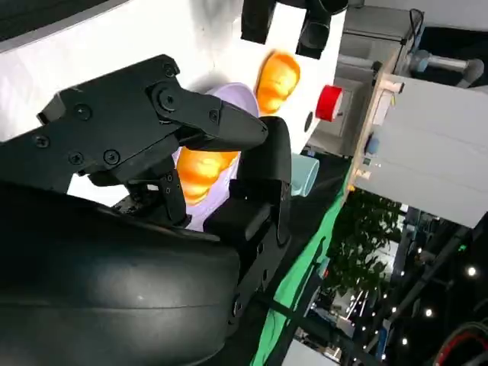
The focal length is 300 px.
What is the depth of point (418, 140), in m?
2.18
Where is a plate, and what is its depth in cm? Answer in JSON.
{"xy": [237, 94], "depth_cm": 38.0}
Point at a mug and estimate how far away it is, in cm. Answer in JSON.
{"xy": [305, 175], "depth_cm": 54.9}
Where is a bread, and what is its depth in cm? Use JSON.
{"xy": [200, 171], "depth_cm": 31.6}
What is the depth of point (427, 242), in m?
4.13
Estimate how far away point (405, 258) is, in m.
4.27
